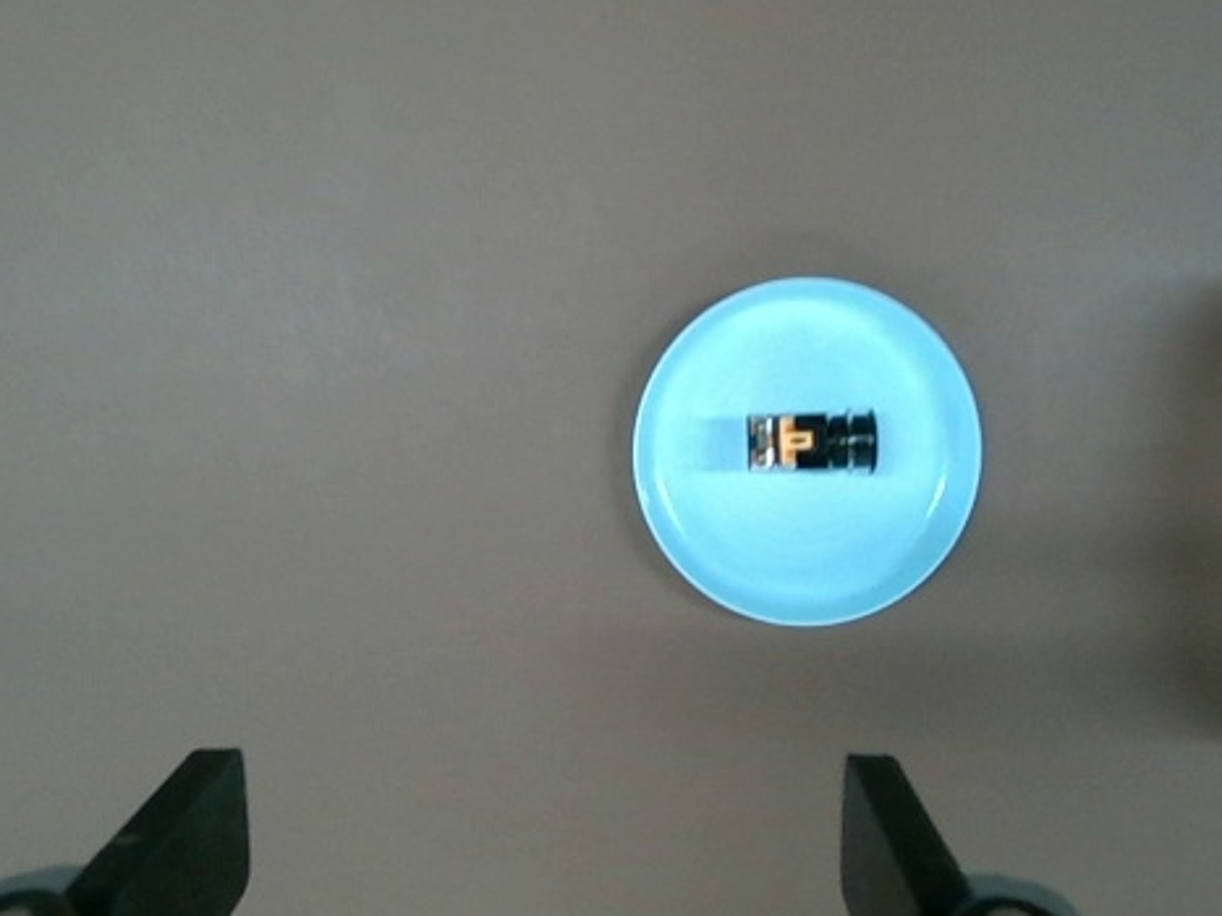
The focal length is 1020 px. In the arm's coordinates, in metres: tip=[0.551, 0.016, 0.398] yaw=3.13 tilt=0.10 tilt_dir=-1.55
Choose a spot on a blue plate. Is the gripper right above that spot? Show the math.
Blue plate: pixel (788, 548)
Where the gripper would land: (594, 550)
Gap right in the picture ≈ 0.108 m
Gap up in the picture ≈ -0.001 m
Picture right, in the arm's axes = (cos(yaw), sin(yaw)) = (cos(3.13), sin(3.13)) = (-1.000, 0.012)
Picture up, in the arm's axes = (-sin(yaw), cos(yaw)) = (-0.012, -1.000)
Move = gap right * picture right + gap up * picture up = 0.108 * (-1.000, 0.012) + (-0.001) * (-0.012, -1.000) = (-0.108, 0.002) m
New position = tip + move = (0.551, 0.016) + (-0.108, 0.002) = (0.443, 0.018) m
Distance to move = sqrt((-0.108)^2 + 0.002^2) = 0.108 m
Lined up (within 0.02 m)? 0.108 >= 0.02, so no
